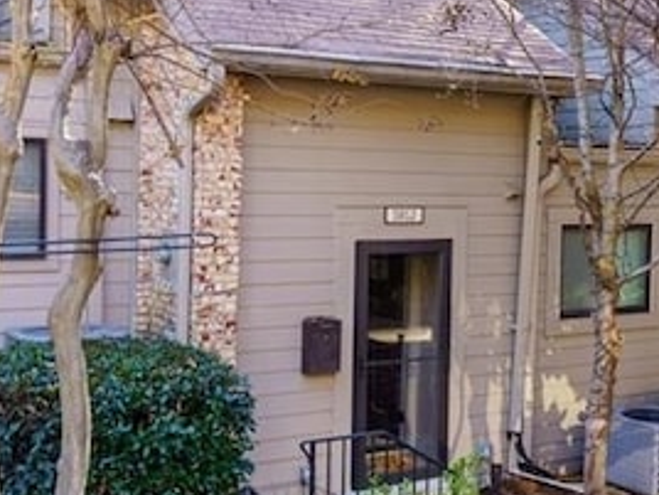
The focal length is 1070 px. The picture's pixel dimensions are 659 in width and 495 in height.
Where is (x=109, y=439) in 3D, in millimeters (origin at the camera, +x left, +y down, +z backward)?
(1285, 1128, -6668)

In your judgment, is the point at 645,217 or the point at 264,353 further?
the point at 645,217

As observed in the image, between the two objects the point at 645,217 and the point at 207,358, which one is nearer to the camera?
the point at 207,358

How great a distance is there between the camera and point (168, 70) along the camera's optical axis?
7972 millimetres

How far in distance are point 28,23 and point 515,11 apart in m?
6.02

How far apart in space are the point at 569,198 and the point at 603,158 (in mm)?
505

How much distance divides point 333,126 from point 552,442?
3.62 metres

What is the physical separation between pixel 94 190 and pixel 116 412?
310cm

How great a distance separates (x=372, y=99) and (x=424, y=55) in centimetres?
54

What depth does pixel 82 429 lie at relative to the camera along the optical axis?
12.7ft

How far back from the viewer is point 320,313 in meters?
8.34

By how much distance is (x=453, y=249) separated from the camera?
8.90 metres

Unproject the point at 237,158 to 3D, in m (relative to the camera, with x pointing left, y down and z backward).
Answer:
(0.65, -0.64, -7.75)

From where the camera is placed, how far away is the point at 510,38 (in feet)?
29.4

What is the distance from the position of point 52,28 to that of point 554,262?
4622mm

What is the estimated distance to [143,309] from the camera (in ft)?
27.2

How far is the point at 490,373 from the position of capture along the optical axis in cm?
922

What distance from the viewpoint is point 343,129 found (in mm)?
8284

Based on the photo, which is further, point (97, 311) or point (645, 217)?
point (645, 217)

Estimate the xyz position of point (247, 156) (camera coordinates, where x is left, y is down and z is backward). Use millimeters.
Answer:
(589, -668, -7884)

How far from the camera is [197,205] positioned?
7620 millimetres
